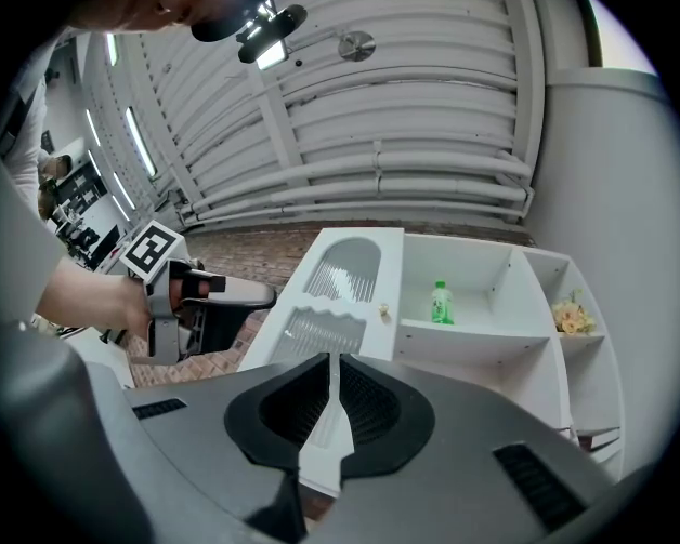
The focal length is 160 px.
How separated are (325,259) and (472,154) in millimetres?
1451

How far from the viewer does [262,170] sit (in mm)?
1533

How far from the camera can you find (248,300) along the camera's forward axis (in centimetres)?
17.2

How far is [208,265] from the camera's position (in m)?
1.28

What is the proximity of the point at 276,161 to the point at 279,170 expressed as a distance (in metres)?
0.10

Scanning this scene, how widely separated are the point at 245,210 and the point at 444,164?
1.77m

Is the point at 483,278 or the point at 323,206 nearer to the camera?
the point at 483,278

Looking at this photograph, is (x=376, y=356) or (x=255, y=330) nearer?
(x=376, y=356)

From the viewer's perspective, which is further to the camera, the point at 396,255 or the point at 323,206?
the point at 323,206

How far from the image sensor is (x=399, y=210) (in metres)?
1.13

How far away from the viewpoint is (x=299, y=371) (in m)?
0.08

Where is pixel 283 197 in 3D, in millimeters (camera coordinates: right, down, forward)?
(-477, -629, 1264)

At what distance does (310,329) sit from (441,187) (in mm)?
1070

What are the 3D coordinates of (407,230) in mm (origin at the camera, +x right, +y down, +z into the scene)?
(466, -283, 1062)

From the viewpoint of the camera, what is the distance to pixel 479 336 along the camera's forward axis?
0.902 ft

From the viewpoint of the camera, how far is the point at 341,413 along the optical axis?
0.22 m

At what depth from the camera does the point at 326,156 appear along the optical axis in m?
1.29
